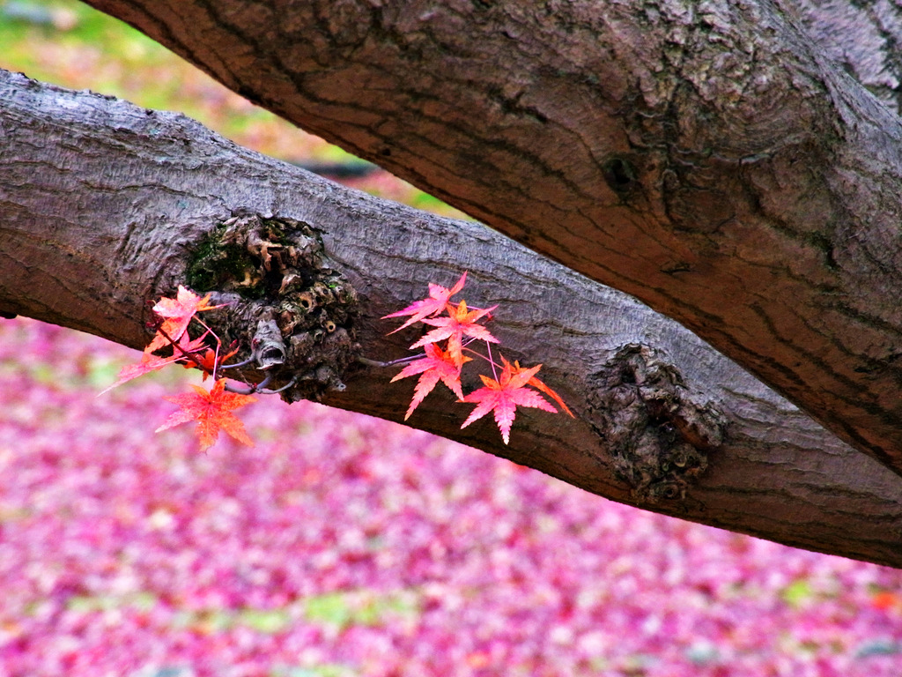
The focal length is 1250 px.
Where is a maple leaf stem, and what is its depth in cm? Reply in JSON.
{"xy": [391, 362], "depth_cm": 68.0}
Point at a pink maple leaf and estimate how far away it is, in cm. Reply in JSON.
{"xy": [505, 398], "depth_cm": 67.9}
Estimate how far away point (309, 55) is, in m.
0.475
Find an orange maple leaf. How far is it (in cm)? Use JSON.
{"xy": [210, 413], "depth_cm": 66.7}
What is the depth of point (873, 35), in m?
0.845
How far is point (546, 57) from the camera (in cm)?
49.2
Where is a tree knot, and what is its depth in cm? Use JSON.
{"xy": [278, 301], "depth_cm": 66.5}
